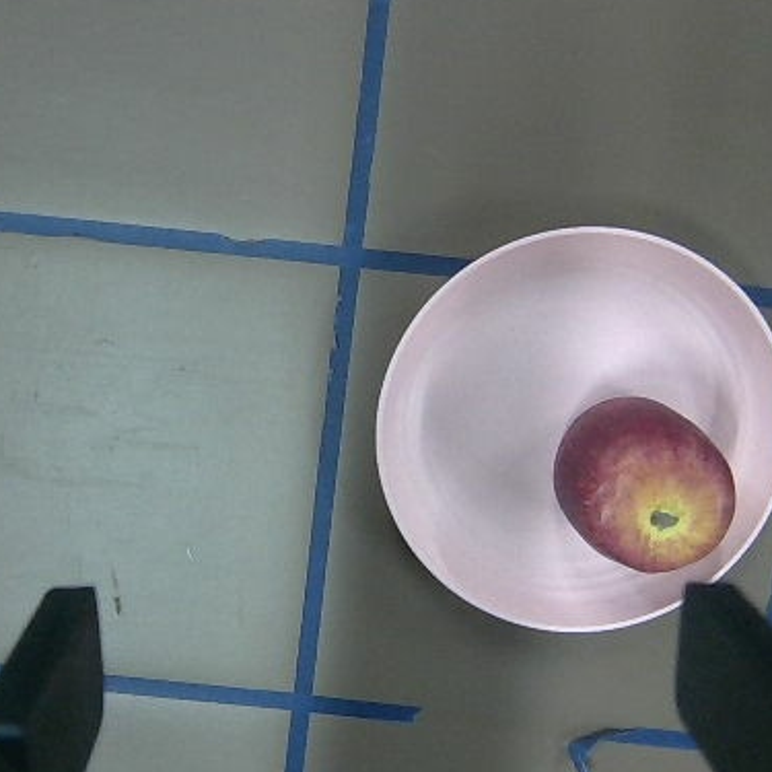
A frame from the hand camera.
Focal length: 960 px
Prompt: To photograph it on a seamless paper sweep, which of the bowl seen at (563,320) or the apple seen at (641,478) would need the longer sheet?
Response: The bowl.

Prompt: If a report wrongly lists one of the apple seen at (641,478) or the bowl seen at (563,320) as the smaller, which one does it list?
Response: The bowl.

Prompt: Nudging the apple seen at (641,478) so it sits nearer the image's vertical centre line means moving it which way, right or left?
Response: Left.

